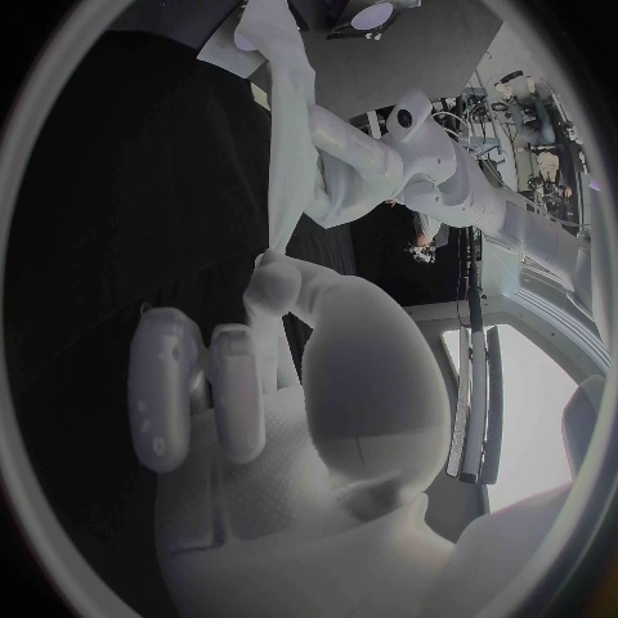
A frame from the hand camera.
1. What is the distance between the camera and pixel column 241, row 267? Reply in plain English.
The depth at pixel column 241, row 267 is 25.1 in.
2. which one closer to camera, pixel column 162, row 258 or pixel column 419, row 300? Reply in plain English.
When pixel column 162, row 258 and pixel column 419, row 300 are compared by distance to the camera, the closer is pixel column 162, row 258.
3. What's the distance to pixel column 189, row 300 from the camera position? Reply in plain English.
From the viewpoint of this photo, pixel column 189, row 300 is 17.5 in away.
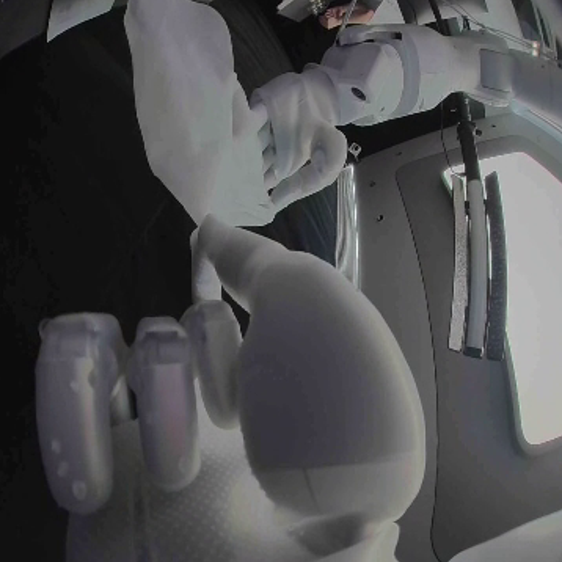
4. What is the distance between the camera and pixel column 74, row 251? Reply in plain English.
The depth at pixel column 74, row 251 is 12.8 in.
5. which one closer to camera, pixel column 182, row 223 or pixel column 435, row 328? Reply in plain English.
When pixel column 182, row 223 and pixel column 435, row 328 are compared by distance to the camera, the closer is pixel column 182, row 223.
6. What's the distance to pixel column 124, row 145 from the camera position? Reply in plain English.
From the viewpoint of this photo, pixel column 124, row 145 is 17.9 in away.
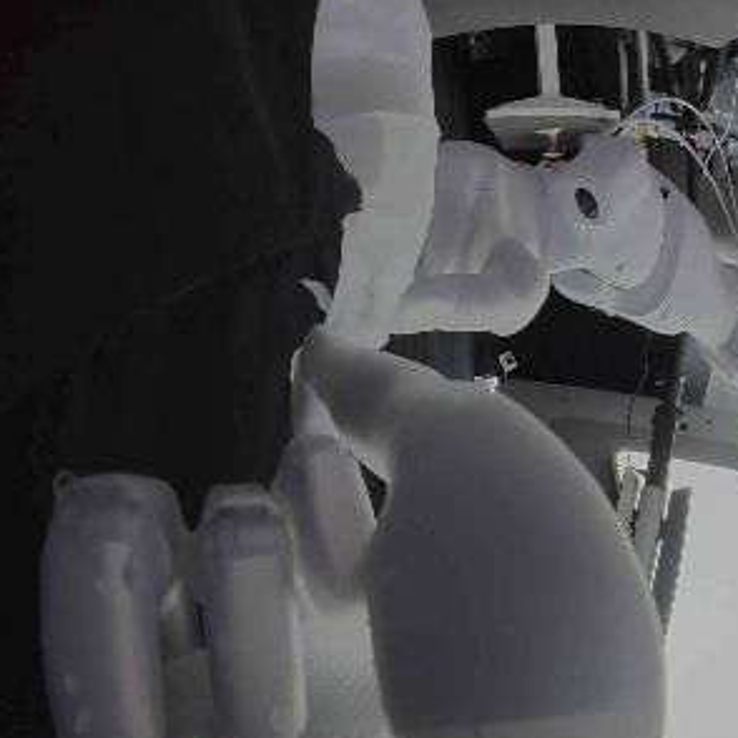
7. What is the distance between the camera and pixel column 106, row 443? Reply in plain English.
The depth at pixel column 106, row 443 is 16.5 in.
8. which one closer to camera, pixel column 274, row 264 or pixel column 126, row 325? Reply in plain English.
When pixel column 274, row 264 and pixel column 126, row 325 are compared by distance to the camera, the closer is pixel column 126, row 325.
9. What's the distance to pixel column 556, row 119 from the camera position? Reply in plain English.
From the viewpoint of this photo, pixel column 556, row 119 is 47.0 in away.
